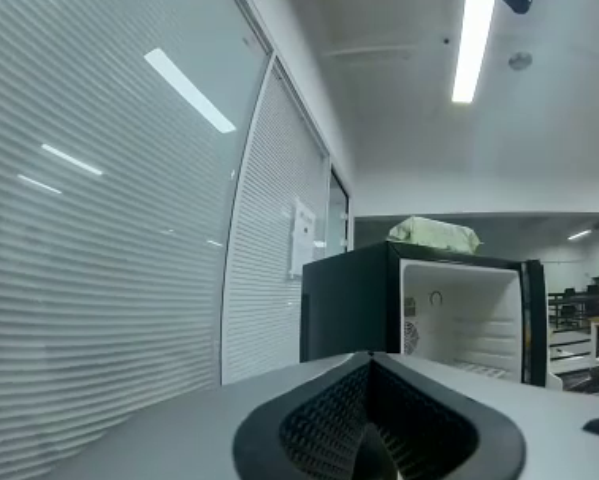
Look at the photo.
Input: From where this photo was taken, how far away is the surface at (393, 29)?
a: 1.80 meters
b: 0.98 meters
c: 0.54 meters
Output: a
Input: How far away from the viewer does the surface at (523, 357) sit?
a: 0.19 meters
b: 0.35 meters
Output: b
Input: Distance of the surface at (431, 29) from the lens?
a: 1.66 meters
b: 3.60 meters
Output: a
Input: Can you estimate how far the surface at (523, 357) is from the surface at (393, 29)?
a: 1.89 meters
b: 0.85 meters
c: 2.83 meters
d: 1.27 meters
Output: c
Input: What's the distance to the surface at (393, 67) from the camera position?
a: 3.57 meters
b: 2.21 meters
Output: b
